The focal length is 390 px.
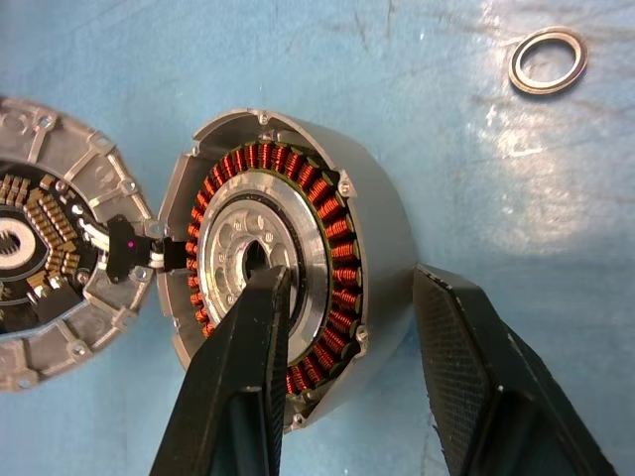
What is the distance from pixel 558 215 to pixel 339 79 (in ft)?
0.287

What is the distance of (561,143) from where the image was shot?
0.350 ft

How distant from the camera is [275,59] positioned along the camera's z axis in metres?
0.162

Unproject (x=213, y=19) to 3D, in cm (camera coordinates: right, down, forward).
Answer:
(-5.1, -10.6, 18.5)

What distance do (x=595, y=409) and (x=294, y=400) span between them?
3.07 inches

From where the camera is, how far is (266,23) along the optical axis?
0.168 meters

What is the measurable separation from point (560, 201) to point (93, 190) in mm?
145

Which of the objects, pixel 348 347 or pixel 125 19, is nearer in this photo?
pixel 348 347

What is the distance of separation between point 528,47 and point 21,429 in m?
0.296

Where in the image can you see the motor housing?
(369, 189)

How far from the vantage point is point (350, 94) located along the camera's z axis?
0.465 ft

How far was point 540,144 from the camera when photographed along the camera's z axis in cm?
10.9

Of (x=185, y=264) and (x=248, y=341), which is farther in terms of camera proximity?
(x=185, y=264)

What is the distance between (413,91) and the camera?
13.0 centimetres

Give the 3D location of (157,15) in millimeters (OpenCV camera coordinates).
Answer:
(-87, -121, 207)

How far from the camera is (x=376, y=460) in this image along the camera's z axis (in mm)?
119

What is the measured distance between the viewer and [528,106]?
0.367 feet
